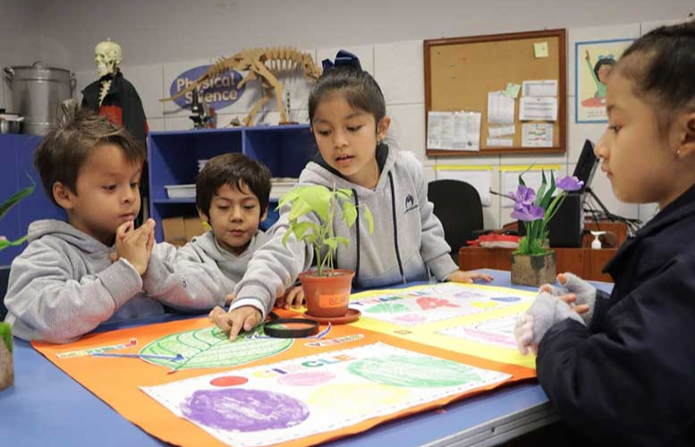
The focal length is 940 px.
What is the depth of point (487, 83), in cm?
431.4
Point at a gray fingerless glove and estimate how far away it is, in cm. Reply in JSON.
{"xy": [549, 314], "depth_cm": 157.2}
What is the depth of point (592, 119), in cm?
415.2
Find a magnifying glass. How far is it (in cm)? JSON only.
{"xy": [291, 328], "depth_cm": 175.8}
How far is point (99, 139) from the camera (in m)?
1.943
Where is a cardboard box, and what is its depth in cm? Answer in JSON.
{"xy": [182, 229], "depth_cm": 468.2}
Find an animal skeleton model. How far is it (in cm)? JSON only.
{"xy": [261, 70], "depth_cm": 467.6}
